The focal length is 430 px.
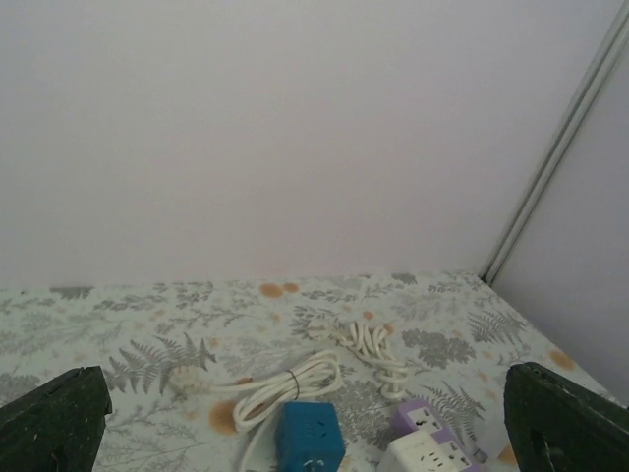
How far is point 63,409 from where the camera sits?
0.08 meters

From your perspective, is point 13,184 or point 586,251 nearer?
point 13,184

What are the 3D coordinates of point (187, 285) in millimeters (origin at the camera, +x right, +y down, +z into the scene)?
(-209, 81, 688)

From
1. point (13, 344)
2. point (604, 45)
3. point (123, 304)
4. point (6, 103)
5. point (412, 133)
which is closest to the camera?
point (6, 103)

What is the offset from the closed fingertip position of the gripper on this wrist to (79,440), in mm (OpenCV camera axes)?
(-45, 7, -12)

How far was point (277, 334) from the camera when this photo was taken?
643 millimetres

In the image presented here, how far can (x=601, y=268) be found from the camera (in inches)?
31.49

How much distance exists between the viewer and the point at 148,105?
523mm

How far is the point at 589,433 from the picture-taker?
69 millimetres

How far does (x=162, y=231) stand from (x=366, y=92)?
14.44 inches

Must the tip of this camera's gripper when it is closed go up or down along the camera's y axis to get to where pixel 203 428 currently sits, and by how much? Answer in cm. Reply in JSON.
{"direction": "down", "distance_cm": 18.5}

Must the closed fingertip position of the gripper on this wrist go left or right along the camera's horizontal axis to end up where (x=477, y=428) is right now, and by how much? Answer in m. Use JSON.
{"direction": "right", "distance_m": 0.223}

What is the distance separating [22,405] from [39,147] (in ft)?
1.74

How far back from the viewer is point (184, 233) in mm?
643

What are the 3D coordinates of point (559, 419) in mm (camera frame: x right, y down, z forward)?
(43, 32, 76)

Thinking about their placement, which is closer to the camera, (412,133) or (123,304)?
(123,304)

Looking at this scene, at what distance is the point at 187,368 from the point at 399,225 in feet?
1.57

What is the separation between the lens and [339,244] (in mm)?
784

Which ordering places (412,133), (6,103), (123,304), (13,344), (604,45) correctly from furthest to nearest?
(604,45) > (412,133) > (123,304) > (13,344) > (6,103)

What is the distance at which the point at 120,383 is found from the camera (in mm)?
500

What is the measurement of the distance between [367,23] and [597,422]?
0.60m

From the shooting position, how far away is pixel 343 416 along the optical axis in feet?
1.79

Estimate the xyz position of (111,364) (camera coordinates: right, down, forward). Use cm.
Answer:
(-25.4, 16.0, 51.8)

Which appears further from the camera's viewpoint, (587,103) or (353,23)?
(587,103)

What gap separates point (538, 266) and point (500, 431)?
0.43 m

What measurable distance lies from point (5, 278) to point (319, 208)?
47.7cm

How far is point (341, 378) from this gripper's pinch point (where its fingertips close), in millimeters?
531
